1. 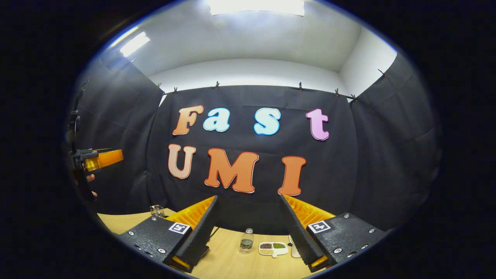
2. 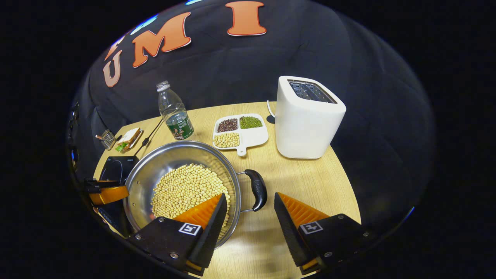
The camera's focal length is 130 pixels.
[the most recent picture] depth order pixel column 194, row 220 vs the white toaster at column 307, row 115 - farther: the white toaster at column 307, row 115
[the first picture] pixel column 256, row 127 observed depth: 87 cm
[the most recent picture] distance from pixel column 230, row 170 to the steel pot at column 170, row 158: 17 cm
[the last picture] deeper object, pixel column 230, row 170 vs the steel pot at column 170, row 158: the steel pot at column 170, row 158
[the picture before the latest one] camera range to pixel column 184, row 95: 107 cm
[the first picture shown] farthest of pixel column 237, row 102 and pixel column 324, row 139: pixel column 237, row 102
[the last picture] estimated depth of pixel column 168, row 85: 20 cm
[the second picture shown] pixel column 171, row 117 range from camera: 24 cm
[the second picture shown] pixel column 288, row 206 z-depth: 10 cm
